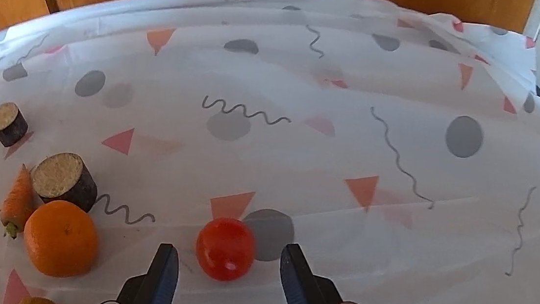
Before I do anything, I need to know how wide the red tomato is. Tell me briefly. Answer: Maybe 2.8 centimeters.
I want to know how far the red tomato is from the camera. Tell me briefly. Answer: 13.8 centimeters.
